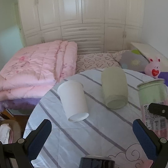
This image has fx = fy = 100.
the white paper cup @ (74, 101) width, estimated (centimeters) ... 6
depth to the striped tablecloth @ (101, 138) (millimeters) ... 207
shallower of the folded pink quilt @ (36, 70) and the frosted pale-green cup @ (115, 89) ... frosted pale-green cup
